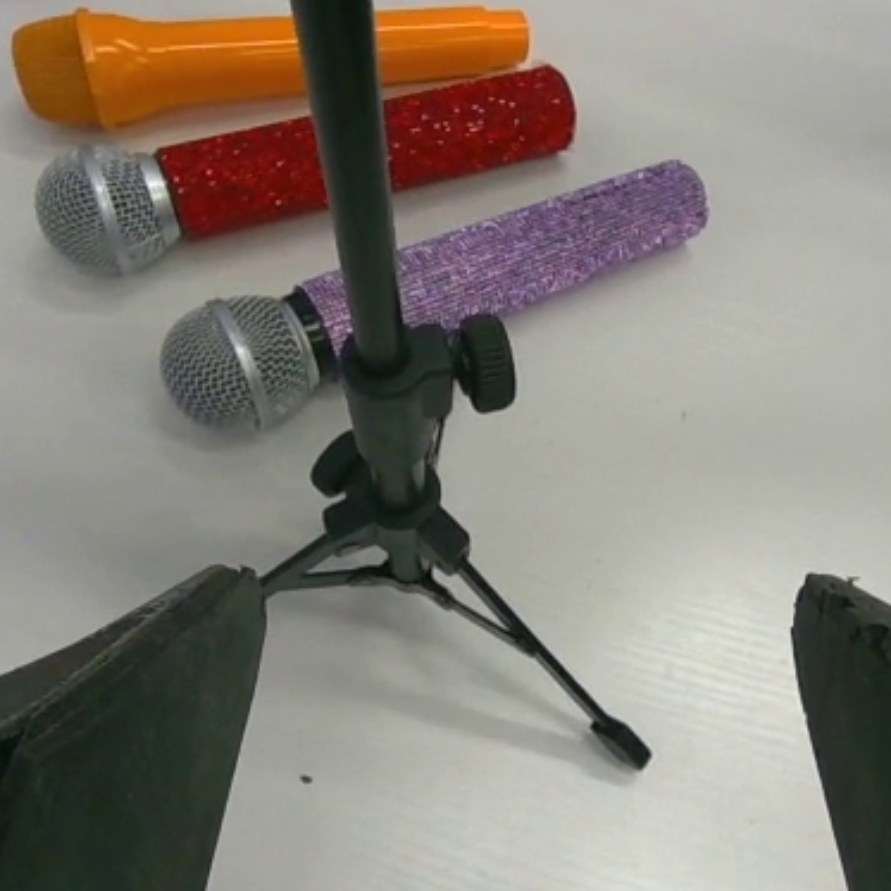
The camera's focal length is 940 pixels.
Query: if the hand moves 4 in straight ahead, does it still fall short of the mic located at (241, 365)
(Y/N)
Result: Y
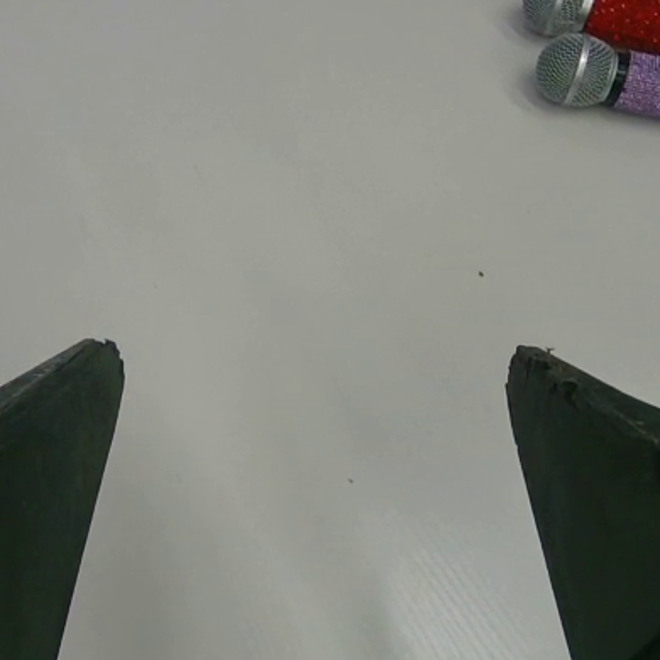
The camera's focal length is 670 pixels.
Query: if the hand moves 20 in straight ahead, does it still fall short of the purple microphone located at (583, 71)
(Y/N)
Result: N
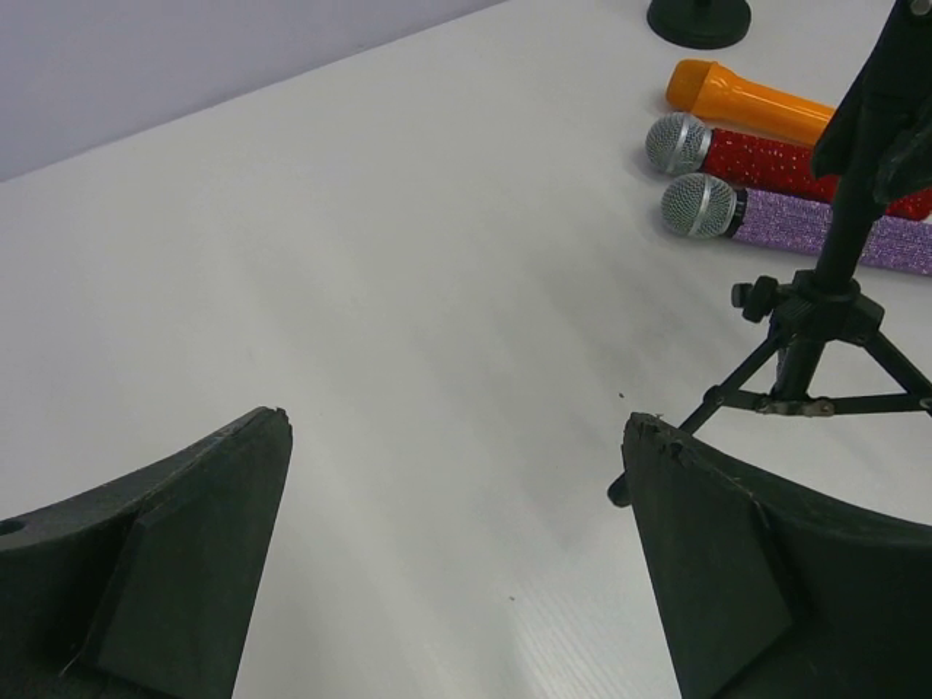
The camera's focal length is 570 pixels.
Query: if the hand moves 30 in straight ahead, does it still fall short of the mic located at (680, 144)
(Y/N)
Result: N
